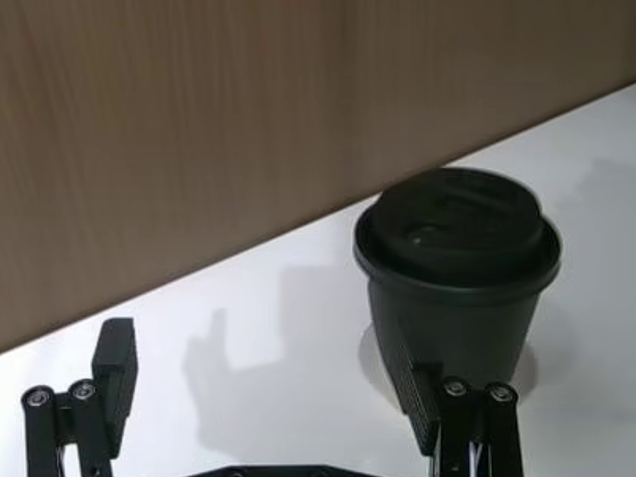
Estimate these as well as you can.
Prompt: Please estimate how far the spot at pixel (509, 330) lies from the black lidded cup @ (455, 270).
Options: 0.8 inches | 1.6 inches
Response: 1.6 inches

Prompt: Find the distance between the spot at pixel (497, 325) and the camera.
Options: 5.6 inches | 1.5 inches | 10.8 inches | 2.9 inches
Response: 10.8 inches

Prompt: Does the camera see the spot at pixel (417, 22) from a shorter distance than the black lidded cup @ (455, 270)?
Options: No | Yes
Response: No

Prompt: The spot at pixel (546, 385) or the spot at pixel (303, 297), which one's closer?
Options: the spot at pixel (303, 297) | the spot at pixel (546, 385)
Response: the spot at pixel (546, 385)

Prompt: Give me the range from the camera to the spot at pixel (294, 333).
Options: 14.6 inches | 9.3 inches
Response: 14.6 inches

